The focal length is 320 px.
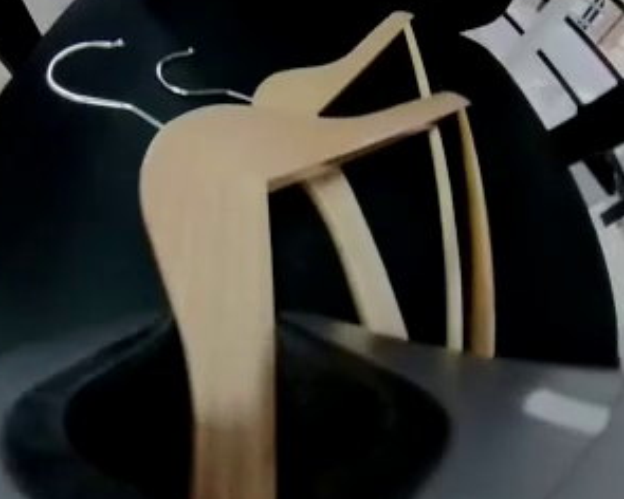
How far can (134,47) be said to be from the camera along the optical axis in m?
0.18

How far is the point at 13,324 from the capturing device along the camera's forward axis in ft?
0.38

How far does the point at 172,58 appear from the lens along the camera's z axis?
0.19m

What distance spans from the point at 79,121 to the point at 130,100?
1.46 inches

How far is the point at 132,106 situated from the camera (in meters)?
0.17

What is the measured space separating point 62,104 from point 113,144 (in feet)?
0.17

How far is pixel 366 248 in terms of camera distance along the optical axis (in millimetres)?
168

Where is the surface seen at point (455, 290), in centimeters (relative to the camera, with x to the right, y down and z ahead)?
(9.0, 2.8, 20.9)

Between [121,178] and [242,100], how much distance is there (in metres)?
0.10

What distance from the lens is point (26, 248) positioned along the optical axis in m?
0.12

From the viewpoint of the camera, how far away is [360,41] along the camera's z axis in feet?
0.91

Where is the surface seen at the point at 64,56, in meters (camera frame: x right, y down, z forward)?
(-0.175, -0.133, 0.152)

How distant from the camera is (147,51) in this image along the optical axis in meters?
0.18

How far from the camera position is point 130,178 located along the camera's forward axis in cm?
15.5

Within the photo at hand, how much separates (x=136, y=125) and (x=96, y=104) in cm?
3.4

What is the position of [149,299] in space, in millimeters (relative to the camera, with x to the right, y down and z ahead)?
(-77, 28, 146)
